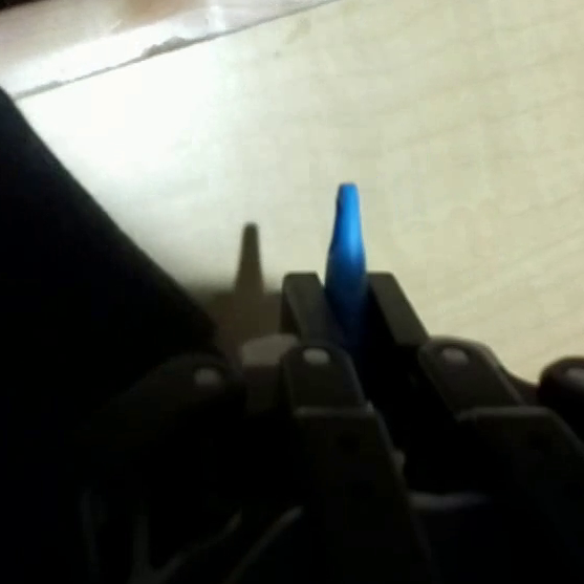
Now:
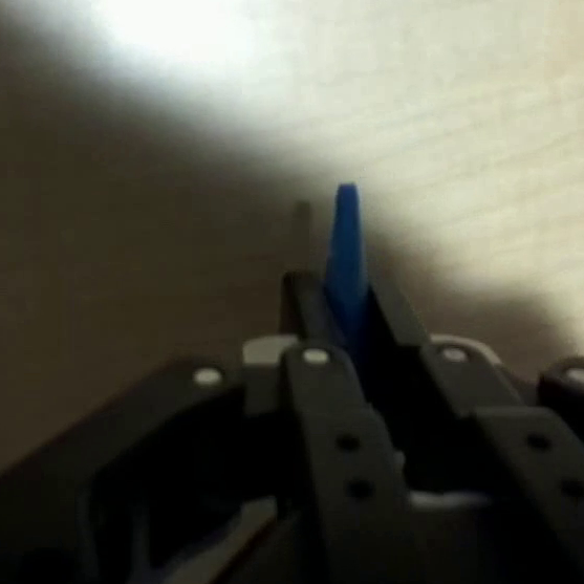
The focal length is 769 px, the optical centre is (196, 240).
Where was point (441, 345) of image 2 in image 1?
on the gripper
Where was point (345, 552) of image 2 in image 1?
on the gripper
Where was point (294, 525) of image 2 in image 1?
on the gripper
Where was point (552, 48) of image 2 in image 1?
out of view
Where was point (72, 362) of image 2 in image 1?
hidden
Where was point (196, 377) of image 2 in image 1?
on the gripper
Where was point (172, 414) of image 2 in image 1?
on the gripper
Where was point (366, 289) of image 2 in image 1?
on the gripper
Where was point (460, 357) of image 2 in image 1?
on the gripper
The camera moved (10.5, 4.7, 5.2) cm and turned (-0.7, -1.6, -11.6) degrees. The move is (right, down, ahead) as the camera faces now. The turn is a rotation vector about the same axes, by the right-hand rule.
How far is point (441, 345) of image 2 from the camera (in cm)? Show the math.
In image 1: it moves with the camera, so can't triangulate
Estimated depth ≈ 13.2 cm
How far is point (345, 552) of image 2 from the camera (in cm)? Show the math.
In image 1: it moves with the camera, so can't triangulate
Estimated depth ≈ 7.7 cm
